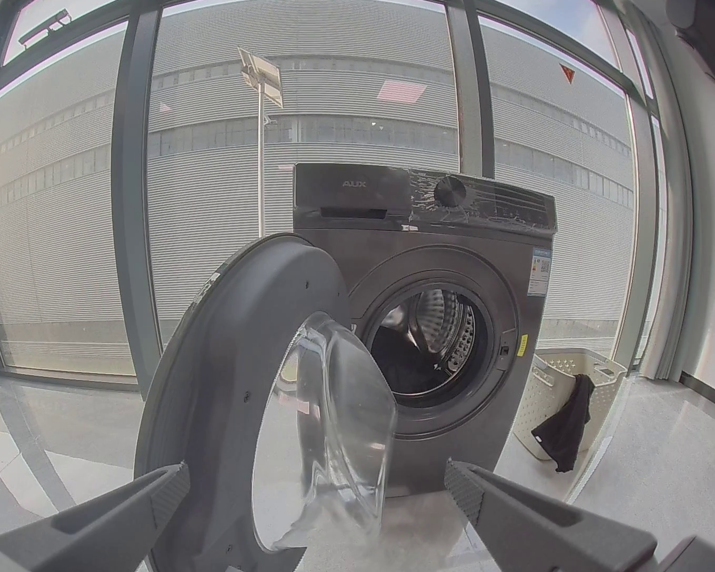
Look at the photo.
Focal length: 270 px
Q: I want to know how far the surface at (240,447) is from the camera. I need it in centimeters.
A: 14.7 centimeters
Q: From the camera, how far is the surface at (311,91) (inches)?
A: 41.7 inches
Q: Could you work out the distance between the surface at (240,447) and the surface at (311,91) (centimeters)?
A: 132.3 centimeters
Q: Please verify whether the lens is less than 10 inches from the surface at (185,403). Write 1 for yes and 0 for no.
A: 1
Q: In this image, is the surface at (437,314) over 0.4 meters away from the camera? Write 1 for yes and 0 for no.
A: 1
